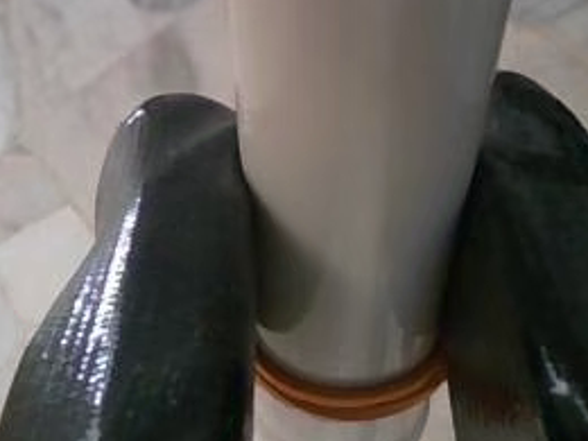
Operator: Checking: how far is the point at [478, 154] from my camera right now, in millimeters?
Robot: 80 millimeters from the camera.
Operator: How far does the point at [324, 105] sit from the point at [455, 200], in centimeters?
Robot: Straight line: 1.8 centimeters.
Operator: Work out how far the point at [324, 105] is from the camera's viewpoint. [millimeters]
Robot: The depth is 69 millimeters.
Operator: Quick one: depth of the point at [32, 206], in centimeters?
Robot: About 105.1 centimeters.
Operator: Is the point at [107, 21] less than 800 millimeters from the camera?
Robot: No.
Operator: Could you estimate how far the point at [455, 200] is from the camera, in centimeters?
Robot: About 8.2 centimeters.
